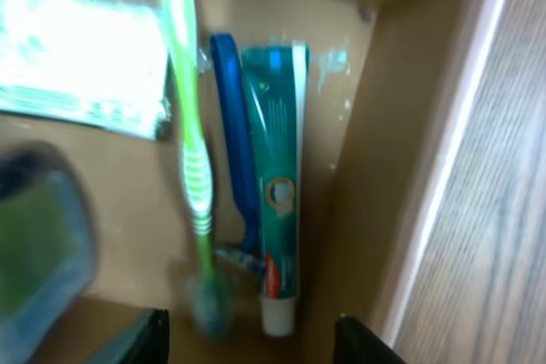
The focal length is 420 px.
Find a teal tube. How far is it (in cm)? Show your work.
Position in the image: (276, 65)
Edge pixels: (275, 45), (275, 334)
Span in pixels = 334 − 45 = 289 px
Real span ≈ 14.6 cm
Depth = focal length × real span ÷ span in pixels = 420 × 14.6 ÷ 289 = 21.2 cm
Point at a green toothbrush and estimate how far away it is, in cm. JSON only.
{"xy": [212, 299], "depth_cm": 22.5}
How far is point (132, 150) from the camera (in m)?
0.219
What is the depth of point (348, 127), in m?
0.213
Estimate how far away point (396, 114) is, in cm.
15.2
